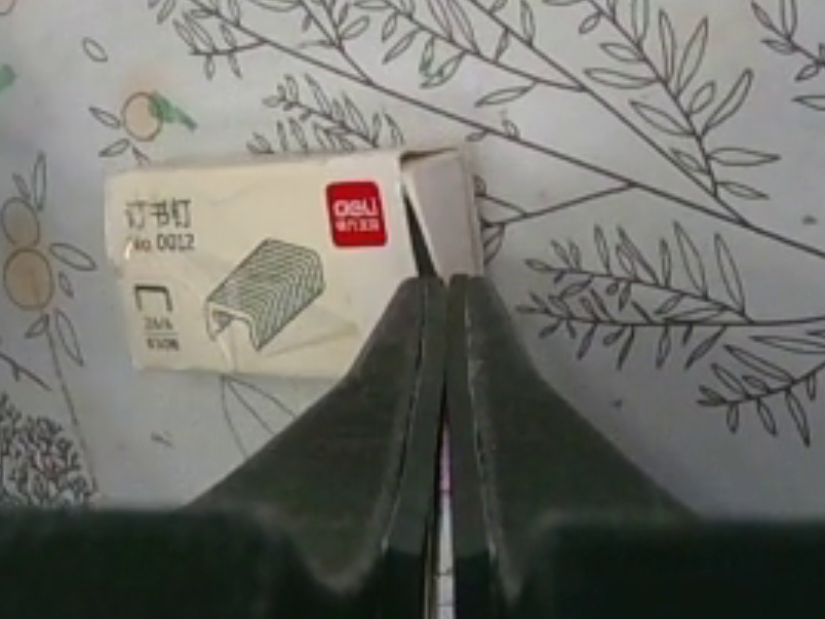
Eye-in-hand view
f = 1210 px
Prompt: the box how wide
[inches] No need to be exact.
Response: 1 inch

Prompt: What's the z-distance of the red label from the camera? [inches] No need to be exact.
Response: 6 inches

